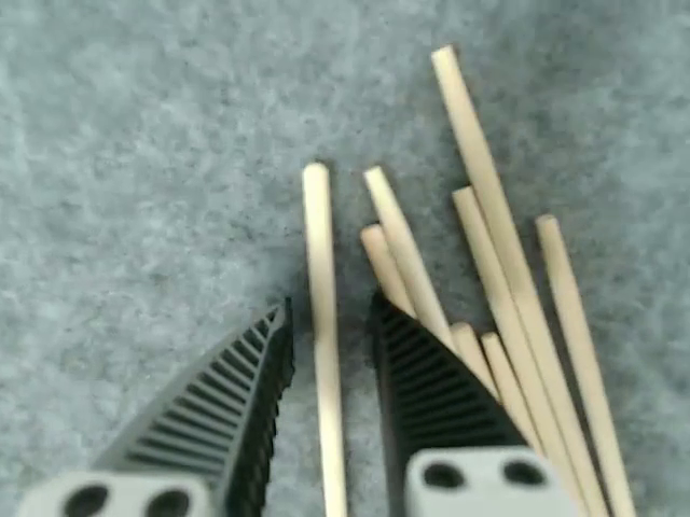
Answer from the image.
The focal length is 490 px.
Operator: How far is the point at (661,224) located from the point at (346,215)?
A: 0.018 meters
B: 0.159 meters
C: 0.037 meters
D: 0.077 meters
Robot: D
Operator: How far from the camera would you say the point at (467,211) is?
A: 0.233 meters
B: 0.111 meters
Robot: B
Operator: What's the distance to the point at (346,215) from the camera position?
A: 0.052 meters
B: 0.024 meters
C: 0.111 meters
Robot: C
Operator: depth from camera for the point at (557,199)
A: 0.115 meters
B: 0.063 meters
C: 0.034 meters
Robot: A
Operator: Given the point at (317,88) and the point at (508,403), return the one farther from the camera.
A: the point at (508,403)
B: the point at (317,88)
Robot: A
Operator: Is the gap between the camera and the point at (661,224) smaller than 0.058 meters?
A: No
B: Yes
Robot: A
Operator: Give the depth of the point at (390,135) relative to the camera.
A: 0.107 meters
B: 0.027 meters
C: 0.214 meters
D: 0.054 meters
Robot: A
Operator: What is the distance between the point at (508,403) and the point at (317,88), measured point to point?
A: 0.152 meters
B: 0.090 meters
C: 0.053 meters
D: 0.256 meters
Robot: B
